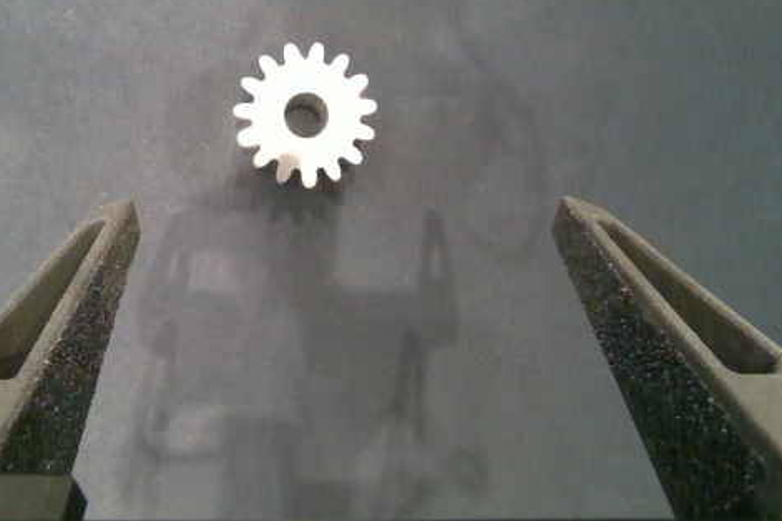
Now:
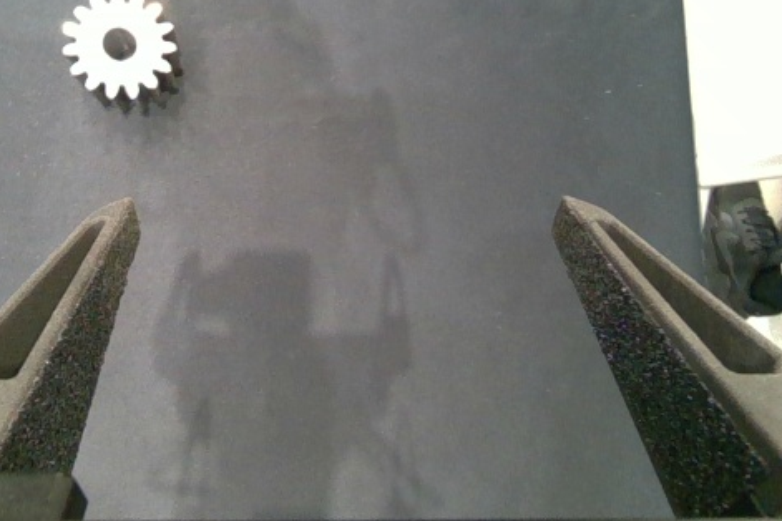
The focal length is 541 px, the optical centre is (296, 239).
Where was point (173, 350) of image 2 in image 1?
[272, 467]
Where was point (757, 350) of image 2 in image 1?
on the gripper
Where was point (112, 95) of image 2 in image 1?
[283, 179]
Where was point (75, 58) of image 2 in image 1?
[247, 121]
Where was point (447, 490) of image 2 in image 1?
out of view
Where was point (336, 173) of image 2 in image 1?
[506, 305]
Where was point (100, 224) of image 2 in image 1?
on the gripper
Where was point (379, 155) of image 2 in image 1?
[561, 293]
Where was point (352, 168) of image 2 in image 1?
[527, 303]
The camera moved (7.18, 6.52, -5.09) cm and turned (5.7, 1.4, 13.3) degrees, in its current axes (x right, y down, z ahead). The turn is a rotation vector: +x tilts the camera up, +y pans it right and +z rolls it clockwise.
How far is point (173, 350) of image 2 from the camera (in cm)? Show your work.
In image 1: (272, 467)
Lens distortion: small
With the camera's turn undone = (272, 467) rotated by (-5.7, -1.4, -13.3) degrees = (320, 534)
Parallax in y = 534 - 350 = 184 px
Pixels from centre = 534 - 239 = 295 px
Depth = (focal length * move down - pixels from centre * move ahead) / parallax = (541 * 6.52 - 295 * (-5.09)) / 184 = (3527.32 - (-1501.55)) / 184 = 5028.87 / 184 = 27.3 cm
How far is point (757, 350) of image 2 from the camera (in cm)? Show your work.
In image 1: it moves with the camera, so can't triangulate
Depth ~ 8.2 cm
